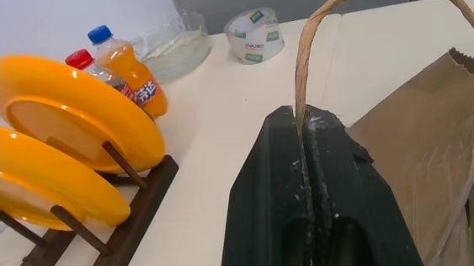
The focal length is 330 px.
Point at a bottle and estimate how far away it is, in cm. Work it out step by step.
Pixel: (114, 55)
Edge pixels: (91, 30), (167, 107)
Size in pixels = √((167 − 91)² + (107 − 30)²) = 108 px
True size ≈ 15.5 cm
Distance = focal length × true size ÷ size in pixels = 330 × 15.5 ÷ 108 = 47.4 cm
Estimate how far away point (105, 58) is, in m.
0.444
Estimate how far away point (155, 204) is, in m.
0.365
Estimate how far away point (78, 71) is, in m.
0.297
